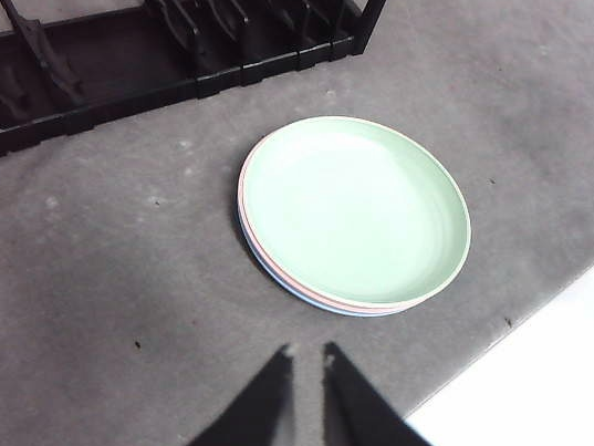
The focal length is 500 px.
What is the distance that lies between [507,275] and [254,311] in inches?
9.91

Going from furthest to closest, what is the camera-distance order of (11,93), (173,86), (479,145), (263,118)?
(479,145) > (263,118) > (173,86) > (11,93)

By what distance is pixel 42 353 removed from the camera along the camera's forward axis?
1.147 ft

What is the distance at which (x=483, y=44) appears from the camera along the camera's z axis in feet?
2.18

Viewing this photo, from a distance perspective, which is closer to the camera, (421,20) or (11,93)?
(11,93)

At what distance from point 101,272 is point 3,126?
0.14m

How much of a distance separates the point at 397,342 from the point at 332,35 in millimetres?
335

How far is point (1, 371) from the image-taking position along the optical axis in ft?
1.11

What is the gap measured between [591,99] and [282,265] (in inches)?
20.27

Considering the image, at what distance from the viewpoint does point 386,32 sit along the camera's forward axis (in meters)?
0.63

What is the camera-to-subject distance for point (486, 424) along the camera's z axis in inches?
15.89

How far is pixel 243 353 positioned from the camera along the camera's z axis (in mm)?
382

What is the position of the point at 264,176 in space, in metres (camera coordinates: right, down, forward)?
(-0.029, -0.042, 0.452)

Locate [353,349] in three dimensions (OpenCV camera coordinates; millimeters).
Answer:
(46, 103, 405)

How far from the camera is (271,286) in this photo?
1.366 ft

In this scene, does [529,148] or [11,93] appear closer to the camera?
[11,93]

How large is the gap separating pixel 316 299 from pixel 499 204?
25.1 cm

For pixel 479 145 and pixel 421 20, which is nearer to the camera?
pixel 479 145

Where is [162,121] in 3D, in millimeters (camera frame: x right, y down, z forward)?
(-125, -94, 475)

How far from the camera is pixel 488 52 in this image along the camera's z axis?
657 millimetres

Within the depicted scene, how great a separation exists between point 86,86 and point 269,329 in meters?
0.28

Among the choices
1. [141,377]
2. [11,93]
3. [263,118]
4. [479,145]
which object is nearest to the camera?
[141,377]

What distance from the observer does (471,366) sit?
0.42m
